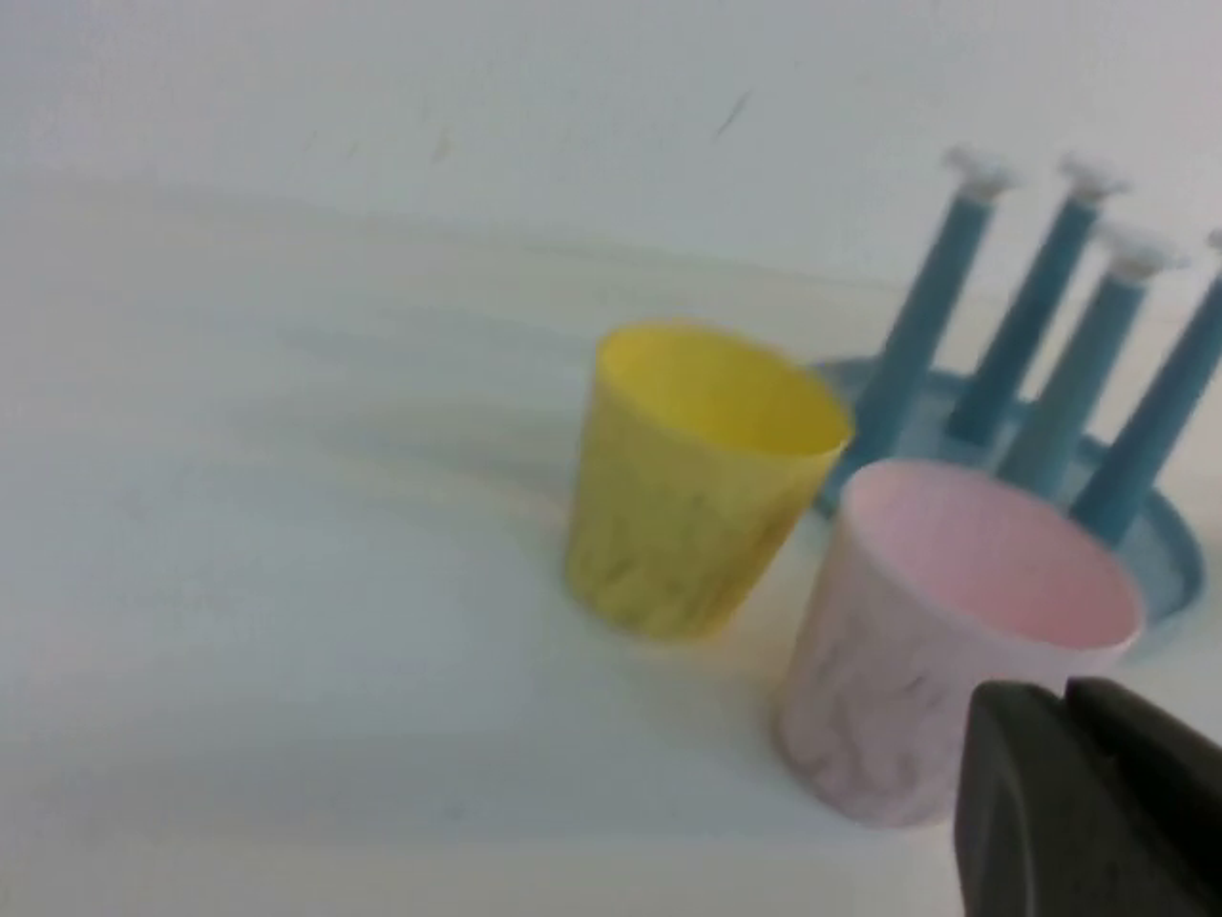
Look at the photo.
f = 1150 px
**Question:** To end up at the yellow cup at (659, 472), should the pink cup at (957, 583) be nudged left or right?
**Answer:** Left

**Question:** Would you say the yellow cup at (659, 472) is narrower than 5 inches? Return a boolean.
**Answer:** True

